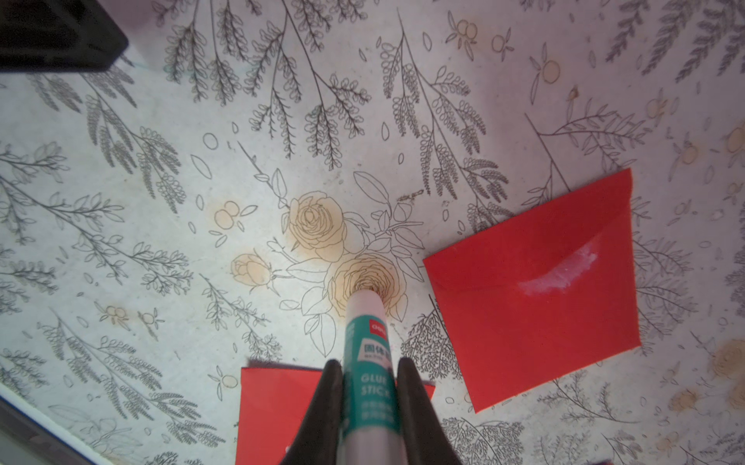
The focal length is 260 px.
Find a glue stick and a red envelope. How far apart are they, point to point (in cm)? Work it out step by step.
Glue stick: pixel (371, 423), depth ≈ 6.7 cm
Red envelope: pixel (534, 285), depth ≈ 13.0 cm
Offset across the image ≈ 8.5 cm
Depth offset = 13.0 - 6.7 = 6.3 cm
Total distance = sqrt(offset across the image^2 + depth offset^2) = sqrt(8.5^2 + 6.3^2) = 10.6 cm
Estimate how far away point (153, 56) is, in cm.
9.3
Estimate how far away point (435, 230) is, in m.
0.127
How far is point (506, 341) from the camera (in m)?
0.139
